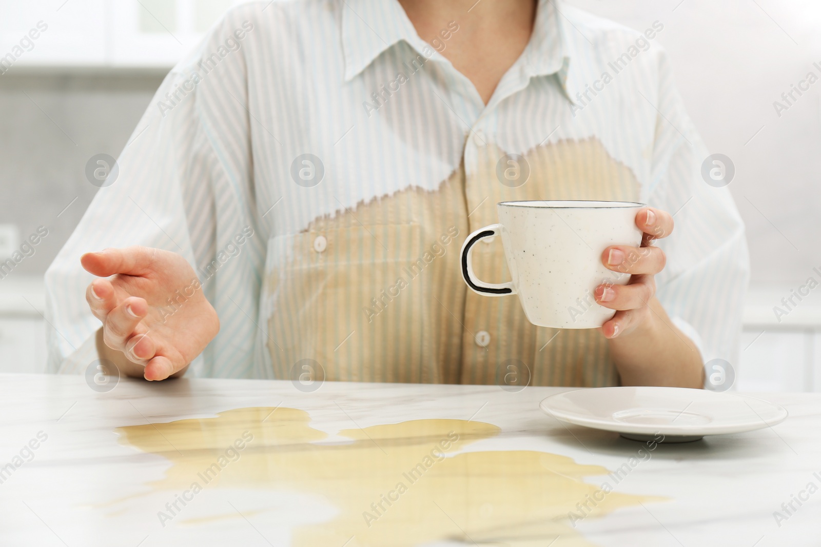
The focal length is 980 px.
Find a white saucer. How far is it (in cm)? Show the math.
Location: (663, 411)
Endpoints: (542, 407), (786, 417)
Size in pixels = √((786 - 542)² + (417 - 407)²) = 244 px
Actual size ≈ 15.5 cm
Distance = focal length · actual size / size in pixels = 980 · 15.5 / 244 = 62.3 cm
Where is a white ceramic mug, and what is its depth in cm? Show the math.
Location: (558, 257)
Endpoints: (466, 280), (640, 237)
Size in pixels = √((640 - 466)² + (280 - 237)²) = 179 px
Actual size ≈ 11.2 cm
Distance = focal length · actual size / size in pixels = 980 · 11.2 / 179 = 61.3 cm
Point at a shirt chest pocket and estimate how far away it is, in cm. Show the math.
Location: (352, 303)
Endpoints: (265, 282), (434, 323)
Size in pixels = √((434 - 265)² + (323 - 282)²) = 174 px
Actual size ≈ 14.7 cm
Distance = focal length · actual size / size in pixels = 980 · 14.7 / 174 = 82.8 cm
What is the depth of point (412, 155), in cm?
83.6
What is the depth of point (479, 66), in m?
0.87
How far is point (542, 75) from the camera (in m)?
0.85
